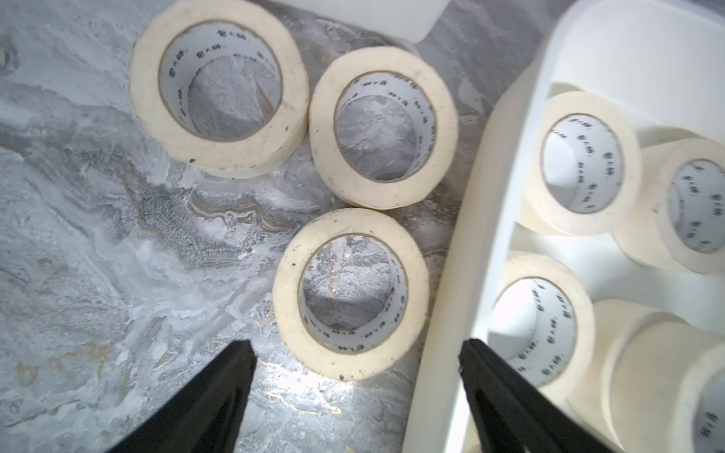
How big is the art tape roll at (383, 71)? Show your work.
Actual size: about 11.5 cm
Edge pixels: (381, 46), (386, 209)
Apparent size = sqrt((386 - 381)^2 + (209 - 46)^2) = 163 px
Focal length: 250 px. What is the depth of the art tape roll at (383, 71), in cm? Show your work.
Distance from the camera = focal length * actual size / apparent size = 250 * 11.5 / 163 = 17.6 cm
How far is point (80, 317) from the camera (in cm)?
18.5
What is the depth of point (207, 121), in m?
0.205
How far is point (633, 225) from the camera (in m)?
0.235
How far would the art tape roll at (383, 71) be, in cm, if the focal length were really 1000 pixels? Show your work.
Distance from the camera = focal length * actual size / apparent size = 1000 * 11.5 / 163 = 70.6 cm
